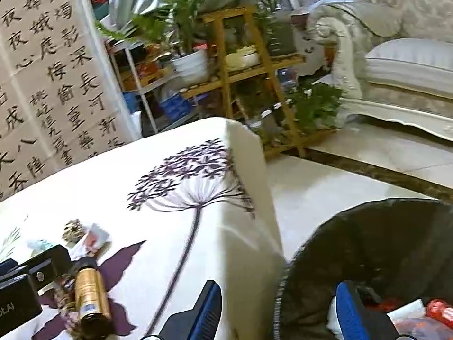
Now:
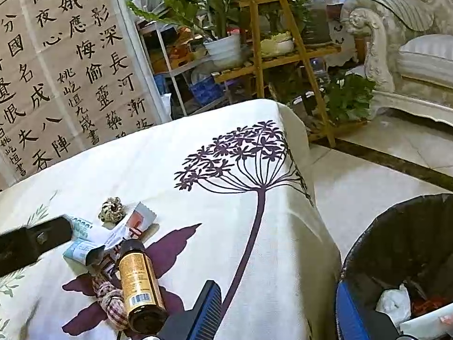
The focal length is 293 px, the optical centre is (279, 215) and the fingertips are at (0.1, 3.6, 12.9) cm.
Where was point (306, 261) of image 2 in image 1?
[238, 272]
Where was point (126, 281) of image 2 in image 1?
[78, 293]
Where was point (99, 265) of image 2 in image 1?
[61, 281]
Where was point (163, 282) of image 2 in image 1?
[112, 294]
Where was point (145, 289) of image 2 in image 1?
[93, 300]
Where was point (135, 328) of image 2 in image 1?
[88, 335]
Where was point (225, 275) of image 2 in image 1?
[162, 286]
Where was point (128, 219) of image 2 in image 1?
[85, 238]
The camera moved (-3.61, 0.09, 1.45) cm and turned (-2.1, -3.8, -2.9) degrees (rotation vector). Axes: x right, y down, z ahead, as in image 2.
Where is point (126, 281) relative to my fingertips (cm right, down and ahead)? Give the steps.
Match in image 1: (78, 293)
Lens distortion: too large to triangulate
Estimated depth ≈ 15.6 cm
Right of the camera ≈ -9.2 cm
Down from the camera ≈ 3.9 cm
From the fingertips = (right, down, depth) - fingertips = (-9.2, 3.9, 15.6) - (0.1, 3.6, 12.9) = (-9.3, 0.3, 2.7) cm
Between the fingers? no
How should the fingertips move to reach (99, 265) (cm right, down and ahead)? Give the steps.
Match in image 1: (61, 281)
Lens distortion: too large to triangulate
Estimated depth ≈ 18.4 cm
Right of the camera ≈ -13.3 cm
Down from the camera ≈ 3.6 cm
From the fingertips = (right, down, depth) - fingertips = (-13.3, 3.6, 18.4) - (0.1, 3.6, 12.9) = (-13.4, 0.0, 5.5) cm
Between the fingers? no
